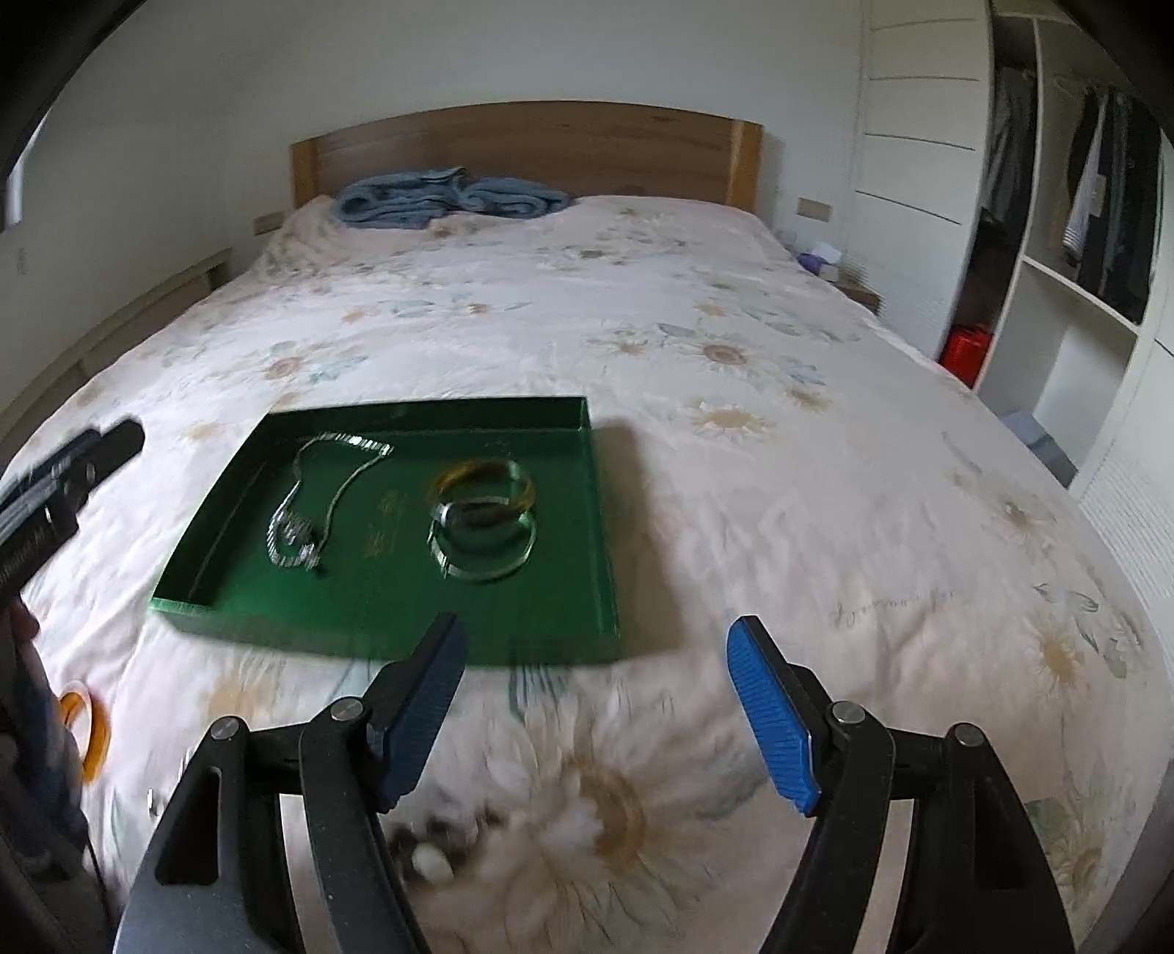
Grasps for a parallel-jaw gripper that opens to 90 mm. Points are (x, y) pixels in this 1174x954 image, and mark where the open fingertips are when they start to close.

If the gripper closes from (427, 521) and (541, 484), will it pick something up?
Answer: Yes

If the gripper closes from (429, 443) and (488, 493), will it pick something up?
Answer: No

